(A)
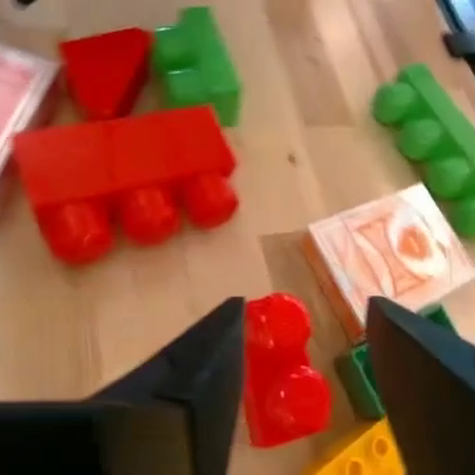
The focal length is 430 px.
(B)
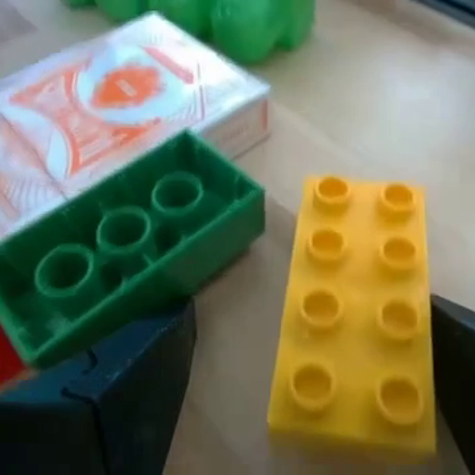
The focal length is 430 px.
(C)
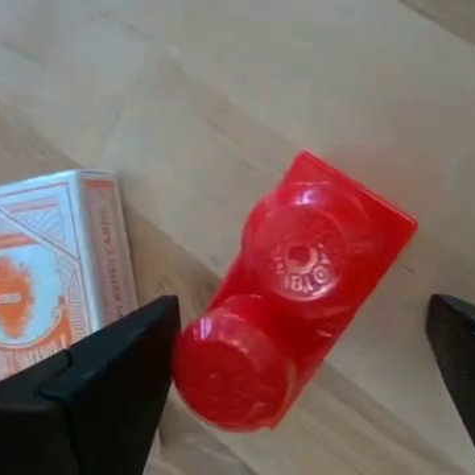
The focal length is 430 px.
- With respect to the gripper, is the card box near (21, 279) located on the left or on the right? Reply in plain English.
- Relative to my fingers, the card box near (21, 279) is on my left.
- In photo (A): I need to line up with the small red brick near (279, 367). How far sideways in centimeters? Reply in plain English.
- The left/right gap between the gripper fingers and the small red brick near (279, 367) measures 0.8 centimeters left.
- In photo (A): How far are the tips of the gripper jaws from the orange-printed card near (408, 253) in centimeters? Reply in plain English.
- Measured at the fingertips, my distance to the orange-printed card near (408, 253) is 15.2 centimeters.
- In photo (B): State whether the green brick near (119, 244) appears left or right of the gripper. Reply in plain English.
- Aligning the TCP with the green brick near (119, 244) requires a shift to the left.
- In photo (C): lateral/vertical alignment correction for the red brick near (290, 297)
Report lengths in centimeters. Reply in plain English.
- To point right at the red brick near (290, 297), I need to shift 0.6 centimeters left and 1.4 centimeters up.
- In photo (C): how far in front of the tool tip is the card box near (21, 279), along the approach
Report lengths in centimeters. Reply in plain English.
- The card box near (21, 279) lies ahead of the gripper tips, along the gripper axis, by 2.0 centimeters.
